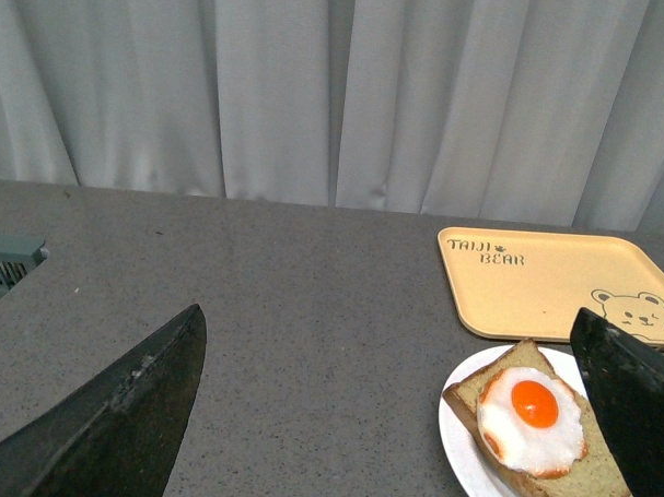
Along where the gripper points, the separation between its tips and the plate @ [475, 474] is 12 centimetres.
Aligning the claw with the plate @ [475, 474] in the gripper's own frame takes 9 centimetres right and 26 centimetres down.
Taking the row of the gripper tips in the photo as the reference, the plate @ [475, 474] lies below it.
